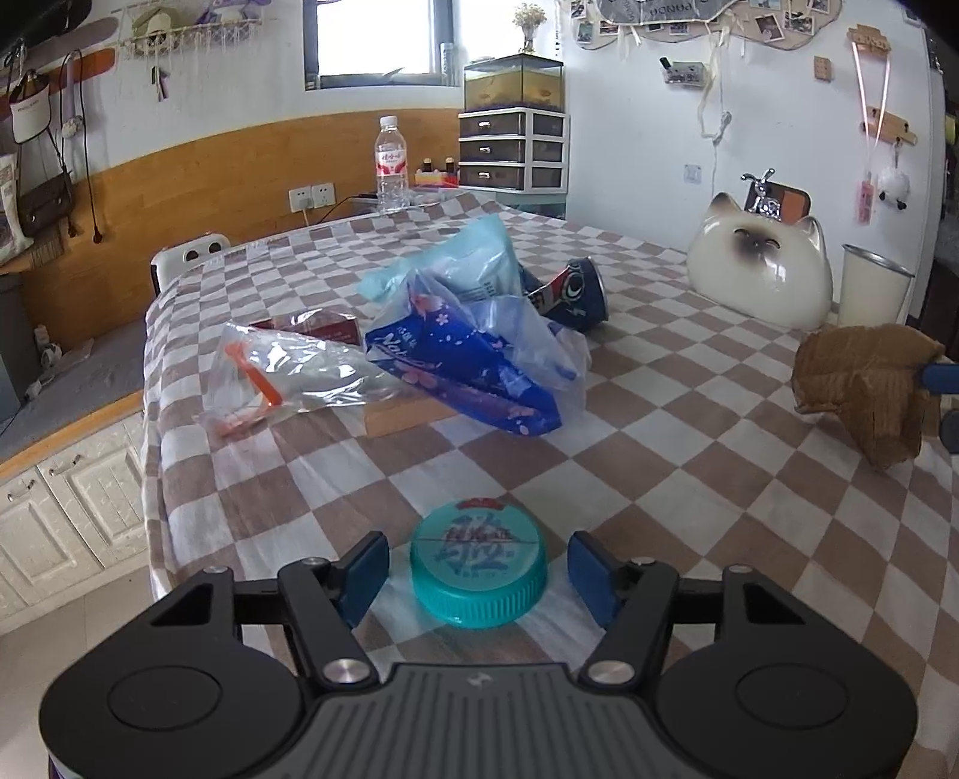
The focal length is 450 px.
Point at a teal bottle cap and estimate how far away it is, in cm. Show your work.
Location: (478, 567)
Edges: (411, 572), (547, 556)
Size in the image = √((547 − 411)² + (572 − 556)²) = 137 px
Physical size ≈ 4.6 cm
Distance from the camera = focal length × physical size / size in the image = 450 × 4.6 / 137 = 15.1 cm
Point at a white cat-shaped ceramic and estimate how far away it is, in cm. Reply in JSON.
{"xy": [762, 264], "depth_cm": 35.2}
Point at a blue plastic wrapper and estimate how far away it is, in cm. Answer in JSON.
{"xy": [474, 360], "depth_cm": 21.3}
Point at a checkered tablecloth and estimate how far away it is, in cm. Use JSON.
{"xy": [690, 480], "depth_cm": 19.5}
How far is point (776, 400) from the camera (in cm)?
25.3
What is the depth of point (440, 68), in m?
1.390
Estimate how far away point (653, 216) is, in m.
1.133
